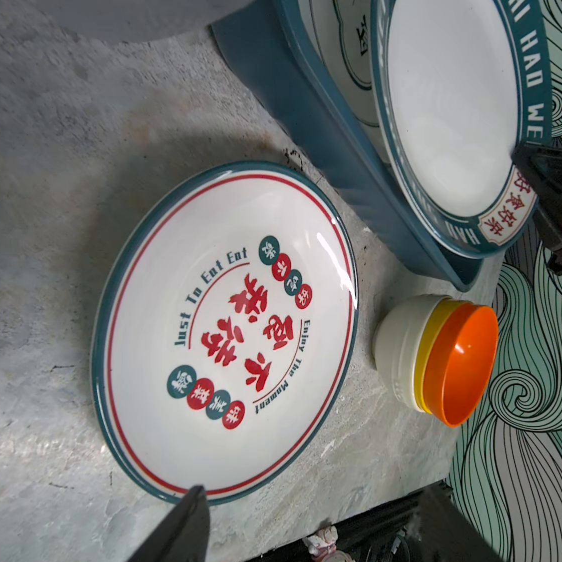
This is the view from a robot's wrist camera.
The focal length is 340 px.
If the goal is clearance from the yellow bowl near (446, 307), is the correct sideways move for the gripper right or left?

left

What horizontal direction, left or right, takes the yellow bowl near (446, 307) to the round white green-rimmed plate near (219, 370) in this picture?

left

